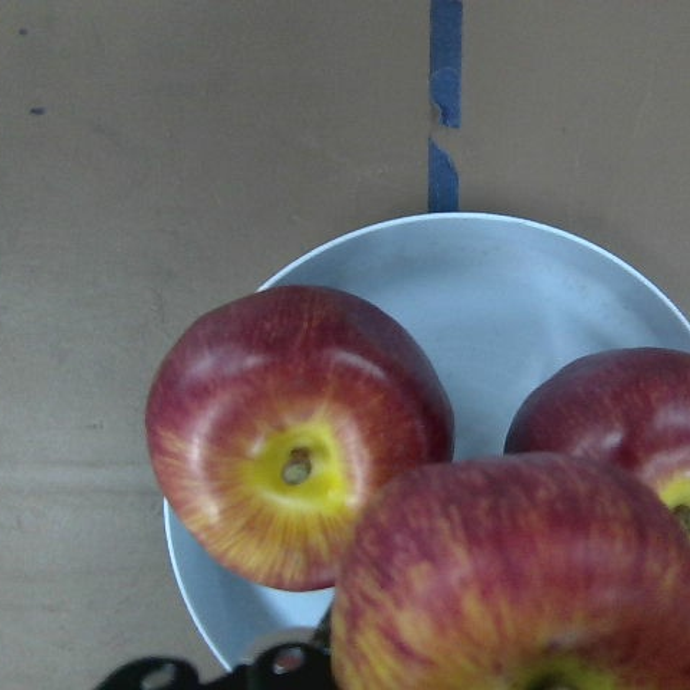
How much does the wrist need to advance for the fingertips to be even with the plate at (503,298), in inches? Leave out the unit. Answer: 2.5
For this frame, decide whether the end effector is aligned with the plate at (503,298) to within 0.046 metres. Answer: Nope
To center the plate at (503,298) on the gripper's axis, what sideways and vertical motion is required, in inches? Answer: 0.3 right / 2.7 up
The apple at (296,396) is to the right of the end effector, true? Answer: Nope
